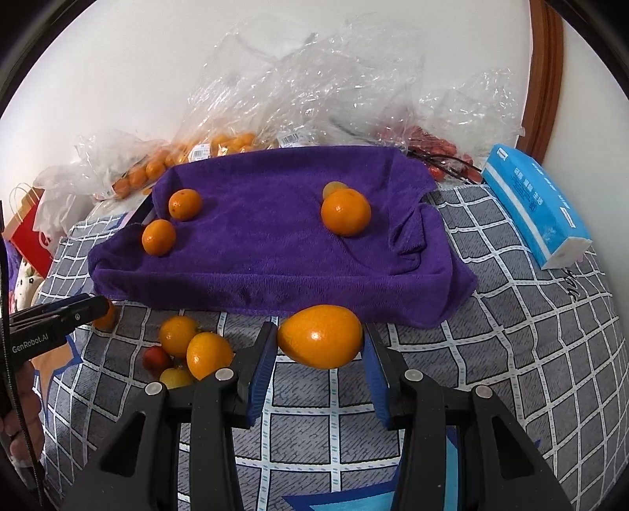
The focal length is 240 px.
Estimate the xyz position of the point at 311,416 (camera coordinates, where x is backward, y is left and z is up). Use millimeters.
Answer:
(-128, 4, -91)

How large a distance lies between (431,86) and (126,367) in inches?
22.51

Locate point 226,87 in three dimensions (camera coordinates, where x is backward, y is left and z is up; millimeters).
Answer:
(-283, 146, 282)

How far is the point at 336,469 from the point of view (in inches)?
4.17

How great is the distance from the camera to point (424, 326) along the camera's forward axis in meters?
0.16

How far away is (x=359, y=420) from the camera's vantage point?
125mm

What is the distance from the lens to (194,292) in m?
0.17

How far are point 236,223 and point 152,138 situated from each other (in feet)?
1.30

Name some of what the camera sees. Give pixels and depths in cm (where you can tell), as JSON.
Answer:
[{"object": "purple towel", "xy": [274, 256], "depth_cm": 21.1}, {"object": "large orange", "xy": [320, 335], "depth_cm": 10.3}, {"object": "blue tissue pack", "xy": [530, 204]}, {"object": "red paper bag", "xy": [29, 232]}, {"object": "yellow fruit", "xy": [184, 349], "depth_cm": 14.3}]

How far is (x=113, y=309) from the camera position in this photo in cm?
17.7

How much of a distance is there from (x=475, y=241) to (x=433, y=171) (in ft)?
0.40

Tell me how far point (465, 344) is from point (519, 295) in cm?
7.7

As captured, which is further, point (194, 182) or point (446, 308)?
point (194, 182)

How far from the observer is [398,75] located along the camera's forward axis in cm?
19.6

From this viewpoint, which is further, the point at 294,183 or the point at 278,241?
the point at 294,183

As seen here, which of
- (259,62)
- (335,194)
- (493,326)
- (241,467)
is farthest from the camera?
(259,62)

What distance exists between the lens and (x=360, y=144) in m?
0.29

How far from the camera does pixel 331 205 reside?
0.20 meters
